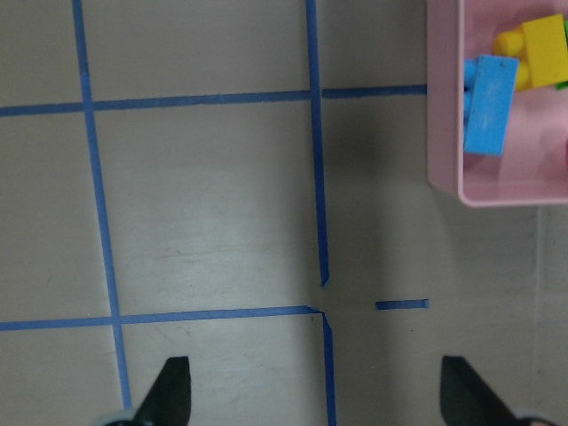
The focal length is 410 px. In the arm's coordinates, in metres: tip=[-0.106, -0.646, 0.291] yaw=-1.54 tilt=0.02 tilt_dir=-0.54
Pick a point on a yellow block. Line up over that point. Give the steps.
Yellow block: at (537, 42)
Going straight down, the gripper lands at: (297, 239)
Offset right in the image ≈ 0.237 m
Offset up in the image ≈ 0.197 m
Image right, in the arm's axes = (cos(yaw), sin(yaw)) = (cos(-1.54), sin(-1.54)) = (0.031, -1.000)
Image up, in the arm's axes = (-sin(yaw), cos(yaw)) = (1.000, 0.031)
Move = offset right × image right + offset up × image up = 0.237 × (0.031, -1.000) + 0.197 × (1.000, 0.031) = (0.204, -0.231) m
Goal = tip + move = (-0.106, -0.646) + (0.204, -0.231) = (0.098, -0.877) m
Length of the move = √(0.204² + (-0.231)²) = 0.308 m
Lined up before moving (within 0.02 m)? 0.308 ≥ 0.02, so no
